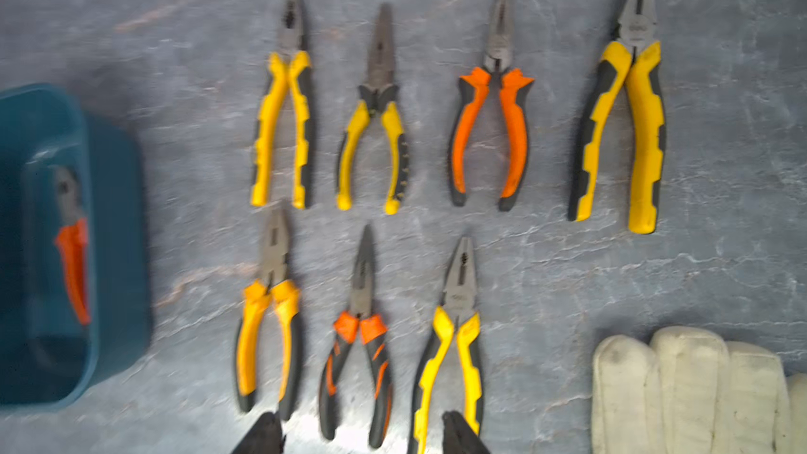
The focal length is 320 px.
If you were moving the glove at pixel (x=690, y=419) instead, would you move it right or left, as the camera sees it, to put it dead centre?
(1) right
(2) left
2

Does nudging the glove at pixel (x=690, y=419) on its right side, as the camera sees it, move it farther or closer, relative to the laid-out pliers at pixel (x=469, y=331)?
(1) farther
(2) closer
2

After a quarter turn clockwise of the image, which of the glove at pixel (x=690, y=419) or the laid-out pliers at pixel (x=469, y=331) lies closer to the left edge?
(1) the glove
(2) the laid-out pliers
1

